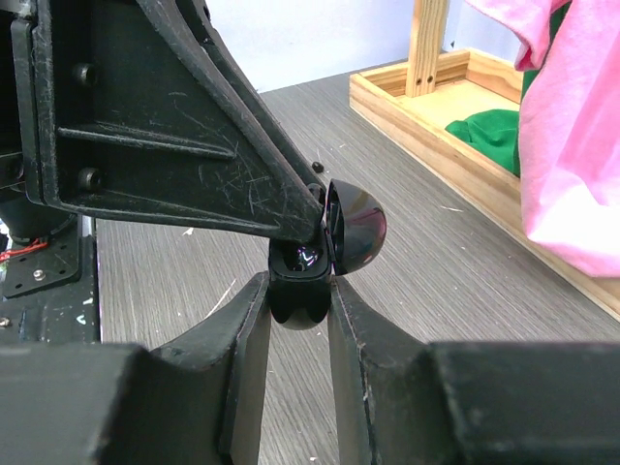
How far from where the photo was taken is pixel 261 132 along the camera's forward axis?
0.117m

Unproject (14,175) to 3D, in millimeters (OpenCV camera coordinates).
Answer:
(-82, -17, 106)

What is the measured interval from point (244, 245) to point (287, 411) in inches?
7.11

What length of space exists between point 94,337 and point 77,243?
0.418 feet

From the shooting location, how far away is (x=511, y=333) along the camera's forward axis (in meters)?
0.304

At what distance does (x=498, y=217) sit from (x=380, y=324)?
0.350 metres

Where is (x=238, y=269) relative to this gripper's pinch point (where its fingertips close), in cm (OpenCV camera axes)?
(-6.3, 1.5, 22.7)

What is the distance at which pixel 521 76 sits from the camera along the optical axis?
0.560m

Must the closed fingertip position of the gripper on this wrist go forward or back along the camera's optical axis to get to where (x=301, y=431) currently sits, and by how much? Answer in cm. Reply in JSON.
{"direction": "forward", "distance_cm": 11.1}

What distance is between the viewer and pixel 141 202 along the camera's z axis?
12.0cm

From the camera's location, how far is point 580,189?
0.294m

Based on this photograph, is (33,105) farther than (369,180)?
No

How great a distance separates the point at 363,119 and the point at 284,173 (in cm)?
50.6

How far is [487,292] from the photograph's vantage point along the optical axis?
0.335 metres

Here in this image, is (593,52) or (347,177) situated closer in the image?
(593,52)

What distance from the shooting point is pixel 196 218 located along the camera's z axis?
122 millimetres

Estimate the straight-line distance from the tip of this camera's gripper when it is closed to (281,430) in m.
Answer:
0.163

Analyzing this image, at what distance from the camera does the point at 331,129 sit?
1.875 ft

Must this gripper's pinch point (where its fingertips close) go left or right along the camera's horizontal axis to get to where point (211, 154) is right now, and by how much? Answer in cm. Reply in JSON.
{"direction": "left", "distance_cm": 2.6}

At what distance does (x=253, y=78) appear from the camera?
28.50 inches

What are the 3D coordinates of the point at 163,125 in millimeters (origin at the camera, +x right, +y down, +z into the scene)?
(-42, -33, 112)

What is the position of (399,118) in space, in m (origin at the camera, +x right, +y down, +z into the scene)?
(0.125, -0.156, 0.500)

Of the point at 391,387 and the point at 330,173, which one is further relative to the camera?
the point at 330,173

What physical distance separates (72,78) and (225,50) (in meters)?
0.051

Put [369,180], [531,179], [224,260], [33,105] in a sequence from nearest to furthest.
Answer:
[33,105] → [531,179] → [224,260] → [369,180]

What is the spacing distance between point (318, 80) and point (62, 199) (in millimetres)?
673

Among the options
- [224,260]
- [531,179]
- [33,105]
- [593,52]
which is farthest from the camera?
[224,260]
